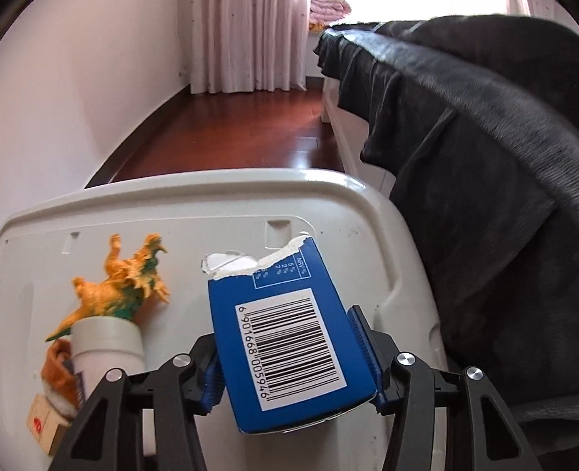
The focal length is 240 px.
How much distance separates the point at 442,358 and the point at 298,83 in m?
1.77

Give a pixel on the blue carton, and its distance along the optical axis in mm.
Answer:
(289,348), 75 mm

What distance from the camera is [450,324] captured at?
13.4 cm

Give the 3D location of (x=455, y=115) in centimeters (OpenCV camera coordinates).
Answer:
(12.7, -9.7, 13.9)

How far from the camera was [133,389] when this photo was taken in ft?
0.19

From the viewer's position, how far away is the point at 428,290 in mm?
148

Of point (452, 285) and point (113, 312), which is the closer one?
point (113, 312)

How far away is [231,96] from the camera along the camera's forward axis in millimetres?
1461

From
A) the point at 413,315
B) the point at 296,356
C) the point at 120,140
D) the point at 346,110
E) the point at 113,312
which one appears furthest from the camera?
the point at 120,140

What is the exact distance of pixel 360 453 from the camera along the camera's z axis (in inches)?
3.47

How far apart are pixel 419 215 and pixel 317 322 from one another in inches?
6.56

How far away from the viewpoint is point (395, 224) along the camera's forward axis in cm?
18.5

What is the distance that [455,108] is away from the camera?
0.454 feet

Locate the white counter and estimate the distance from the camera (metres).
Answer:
(175,202), 0.209 metres

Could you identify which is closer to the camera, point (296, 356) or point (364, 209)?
point (296, 356)

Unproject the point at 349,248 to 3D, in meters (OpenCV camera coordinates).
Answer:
(0.045, 0.009, 0.178)

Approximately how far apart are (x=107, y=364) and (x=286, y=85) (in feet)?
5.79

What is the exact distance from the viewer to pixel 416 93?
19.2cm

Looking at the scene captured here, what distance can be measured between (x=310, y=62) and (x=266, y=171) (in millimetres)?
1694
